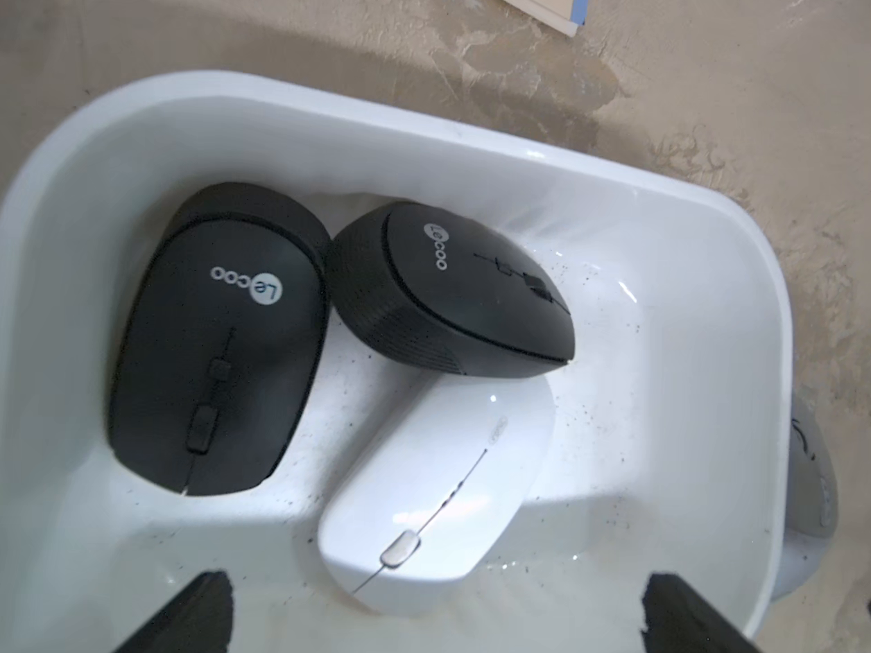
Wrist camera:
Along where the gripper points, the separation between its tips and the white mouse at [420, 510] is 0.055 m.
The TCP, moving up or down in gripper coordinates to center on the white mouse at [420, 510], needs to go 0.036 m down.
